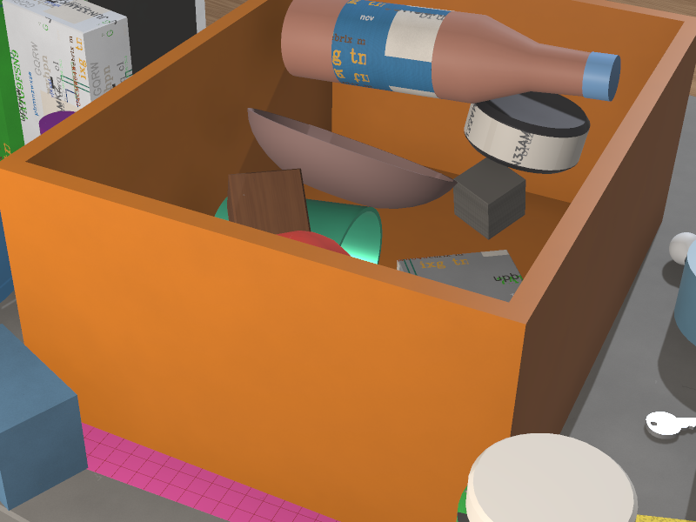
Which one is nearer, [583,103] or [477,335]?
[477,335]

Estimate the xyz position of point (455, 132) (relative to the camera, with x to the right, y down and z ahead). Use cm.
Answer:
(8.8, -10.5, 92.3)

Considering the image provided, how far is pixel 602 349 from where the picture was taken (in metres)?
0.758

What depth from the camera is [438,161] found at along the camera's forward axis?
0.945 m

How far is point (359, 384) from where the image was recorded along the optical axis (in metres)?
0.565

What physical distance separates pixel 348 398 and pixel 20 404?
0.607ft

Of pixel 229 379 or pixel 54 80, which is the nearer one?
pixel 229 379

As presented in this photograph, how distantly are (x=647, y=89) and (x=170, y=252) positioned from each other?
1.054 feet

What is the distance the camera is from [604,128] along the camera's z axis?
0.863 meters

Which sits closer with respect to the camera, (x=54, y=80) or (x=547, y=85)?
(x=547, y=85)

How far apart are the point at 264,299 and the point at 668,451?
0.914ft

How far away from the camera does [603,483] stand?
470 mm

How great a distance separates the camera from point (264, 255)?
549 millimetres

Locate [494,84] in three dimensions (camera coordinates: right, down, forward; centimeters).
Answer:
(9.7, -11.7, 74.6)

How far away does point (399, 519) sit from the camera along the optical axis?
60.3cm

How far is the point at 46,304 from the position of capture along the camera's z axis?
0.644 metres

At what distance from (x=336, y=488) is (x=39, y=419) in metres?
0.166

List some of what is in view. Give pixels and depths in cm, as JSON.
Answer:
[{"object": "key", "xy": [667, 424], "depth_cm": 69.3}, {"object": "can", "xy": [529, 131], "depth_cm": 76.0}]
